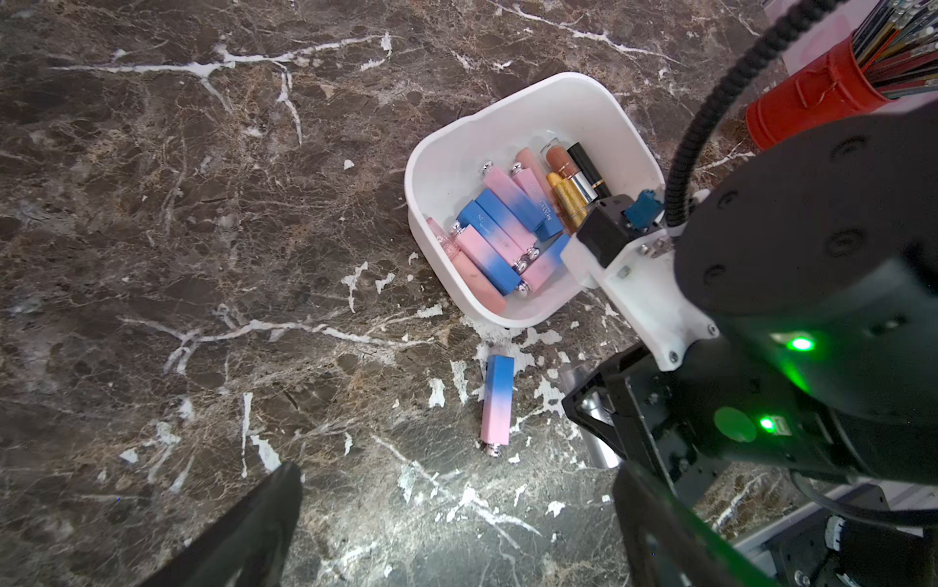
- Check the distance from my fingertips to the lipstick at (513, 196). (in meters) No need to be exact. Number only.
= 0.27
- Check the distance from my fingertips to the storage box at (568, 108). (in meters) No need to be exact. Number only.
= 0.37
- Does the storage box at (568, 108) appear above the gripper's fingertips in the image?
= yes
